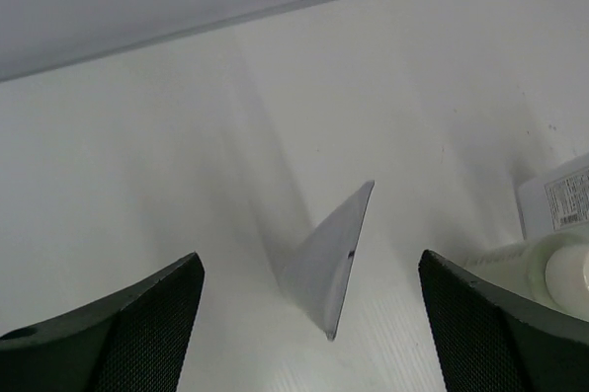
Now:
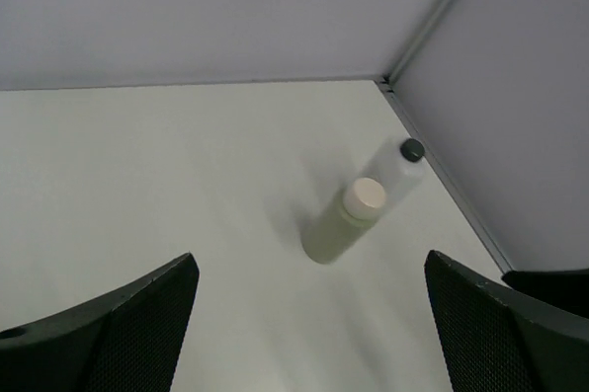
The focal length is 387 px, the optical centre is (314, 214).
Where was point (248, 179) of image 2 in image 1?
[362, 180]
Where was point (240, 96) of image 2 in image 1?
[346, 22]
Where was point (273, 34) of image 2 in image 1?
out of view
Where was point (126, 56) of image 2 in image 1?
out of view
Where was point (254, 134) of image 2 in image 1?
[370, 94]
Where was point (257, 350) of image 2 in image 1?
out of view
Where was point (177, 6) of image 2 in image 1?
out of view
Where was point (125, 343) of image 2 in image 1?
on the gripper
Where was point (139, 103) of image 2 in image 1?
[191, 65]
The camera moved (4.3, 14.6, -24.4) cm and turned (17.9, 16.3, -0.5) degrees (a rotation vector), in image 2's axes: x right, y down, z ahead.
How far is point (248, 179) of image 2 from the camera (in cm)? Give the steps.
Match in image 1: (362, 180)
Lens distortion: small
With the camera's turn undone = (362, 180) rotated by (-17.9, -16.3, 0.5) degrees = (250, 303)
Shift in y = 303 - 179 = 124 px
Pixels from centre = 303 - 214 = 89 px
Depth = (focal length * move down - pixels from centre * move ahead) / shift = (387 * 14.6 - 89 * (-24.4)) / 124 = (5650.2 - (-2171.6)) / 124 = 7821.8 / 124 = 63.1 cm
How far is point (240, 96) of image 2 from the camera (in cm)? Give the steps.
Match in image 1: (346, 22)
Lens distortion: small
With the camera's turn undone = (346, 22) rotated by (-17.9, -16.3, 0.5) degrees = (237, 155)
Shift in y = 155 - 96 = 59 px
Pixels from centre = 155 - 214 = -59 px
Depth = (focal length * move down - pixels from centre * move ahead) / shift = (387 * 14.6 - (-59) * (-24.4)) / 59 = (5650.2 - 1439.6) / 59 = 4210.6 / 59 = 71.4 cm
